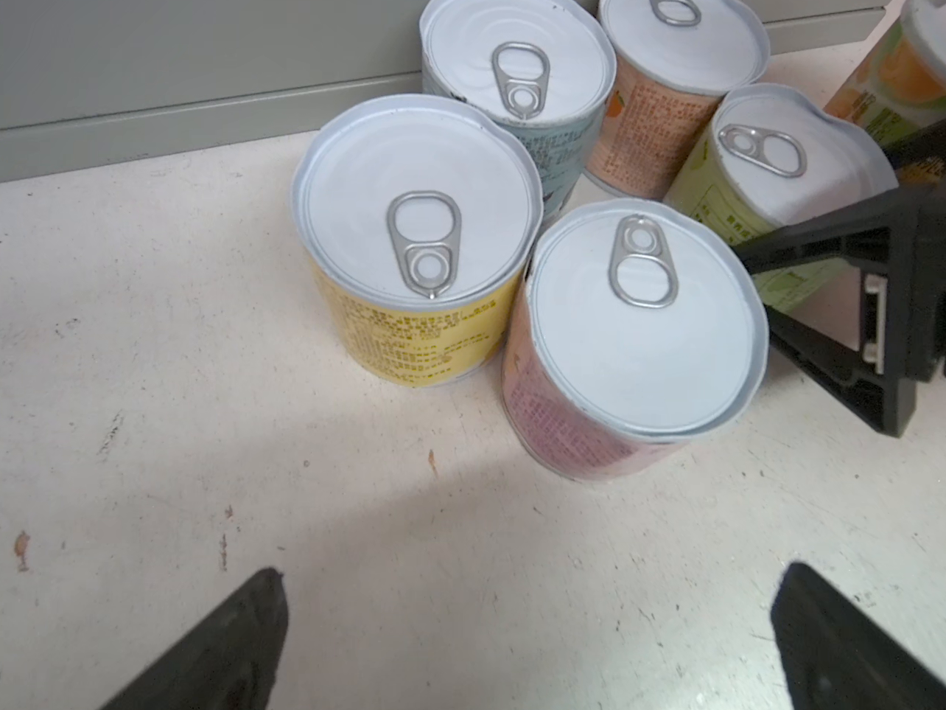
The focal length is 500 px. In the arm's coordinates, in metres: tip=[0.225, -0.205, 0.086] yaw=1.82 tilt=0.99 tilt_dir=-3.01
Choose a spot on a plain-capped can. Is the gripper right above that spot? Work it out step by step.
Plain-capped can: at (519, 56)
Spot straight below the gripper: (479, 608)
Offset right in the image ≈ 0.001 m
Offset up in the image ≈ 0.168 m
Image right, in the arm's axes = (cos(yaw), sin(yaw)) = (cos(1.82), sin(1.82)) = (-0.247, 0.969)
Image up, in the arm's axes = (-sin(yaw), cos(yaw)) = (-0.969, -0.247)
Move = offset right × image right + offset up × image up = 0.001 × (-0.247, 0.969) + 0.168 × (-0.969, -0.247) = (-0.163, -0.041) m
Goal = tip + move = (0.225, -0.205) + (-0.163, -0.041) = (0.062, -0.246) m
Length of the move = √((-0.163)² + (-0.041)²) = 0.168 m
Lined up (within 0.02 m)? 0.168 ≥ 0.02, so no
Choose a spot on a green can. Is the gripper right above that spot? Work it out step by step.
Green can: at (780, 164)
Spot straight below the gripper: (479, 608)
Offset right in the image ≈ 0.099 m
Offset up in the image ≈ 0.133 m
Image right, in the arm's axes = (cos(yaw), sin(yaw)) = (cos(1.82), sin(1.82)) = (-0.247, 0.969)
Image up, in the arm's axes = (-sin(yaw), cos(yaw)) = (-0.969, -0.247)
Move = offset right × image right + offset up × image up = 0.099 × (-0.247, 0.969) + 0.133 × (-0.969, -0.247) = (-0.153, 0.063) m
Goal = tip + move = (0.225, -0.205) + (-0.153, 0.063) = (0.072, -0.142) m
Length of the move = √((-0.153)² + 0.063²) = 0.165 m
Lined up (within 0.02 m)? 0.165 ≥ 0.02, so no
